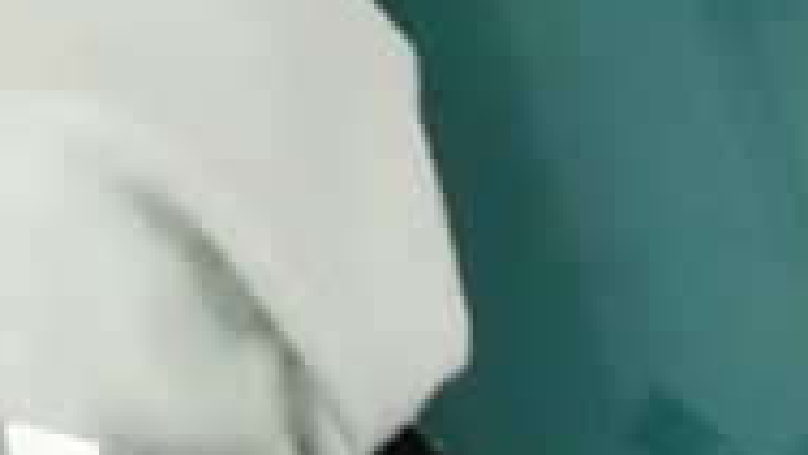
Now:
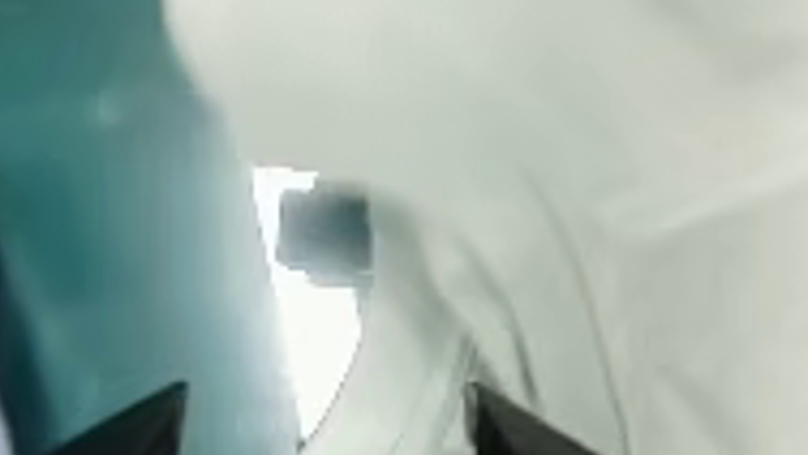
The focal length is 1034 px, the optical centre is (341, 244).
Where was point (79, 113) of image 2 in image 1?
out of view
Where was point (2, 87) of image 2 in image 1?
out of view
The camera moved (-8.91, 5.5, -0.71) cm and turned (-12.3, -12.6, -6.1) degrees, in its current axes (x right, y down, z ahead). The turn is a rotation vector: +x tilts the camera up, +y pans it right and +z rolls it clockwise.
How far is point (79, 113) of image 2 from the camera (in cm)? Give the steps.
In image 1: out of view, so can't triangulate
Depth ≈ 30.1 cm
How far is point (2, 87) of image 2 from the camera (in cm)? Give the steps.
In image 1: out of view, so can't triangulate
Depth ≈ 29.9 cm
